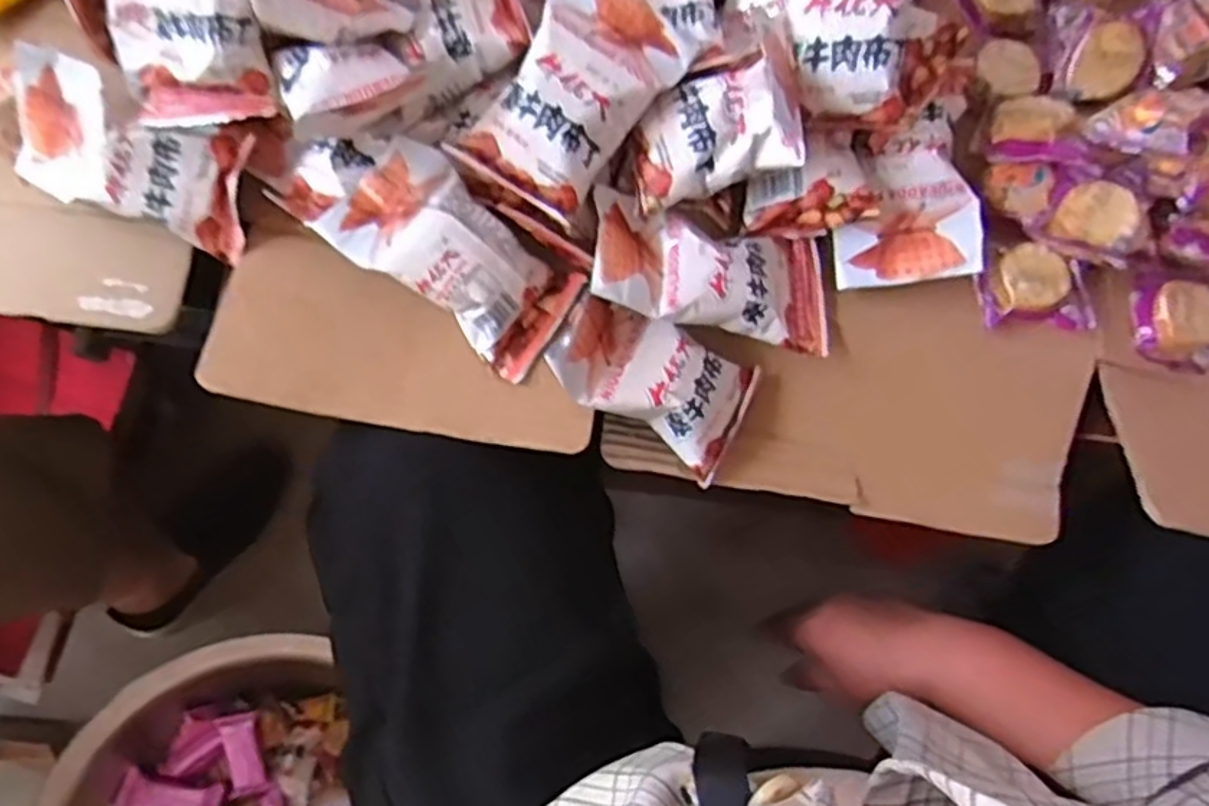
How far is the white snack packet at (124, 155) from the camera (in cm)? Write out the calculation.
Endpoints: (16, 49), (236, 261)
True size ≈ 17.6 cm
Size in the image = √((236 - 16)² + (261 - 49)²) = 306 px
Focal length ≈ 810 px
Depth = focal length · true size / size in the image = 810 · 17.6 / 306 = 46.6 cm
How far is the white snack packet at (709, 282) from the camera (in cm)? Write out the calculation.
Endpoints: (596, 244), (826, 304)
True size ≈ 13.3 cm
Size in the image = √((826 - 596)² + (304 - 244)²) = 238 px
Depth = focal length · true size / size in the image = 810 · 13.3 / 238 = 45.3 cm
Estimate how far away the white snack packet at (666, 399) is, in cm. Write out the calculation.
Endpoints: (557, 334), (735, 433)
True size ≈ 11.3 cm
Size in the image = √((735 - 557)² + (433 - 334)²) = 204 px
Depth = focal length · true size / size in the image = 810 · 11.3 / 204 = 44.9 cm
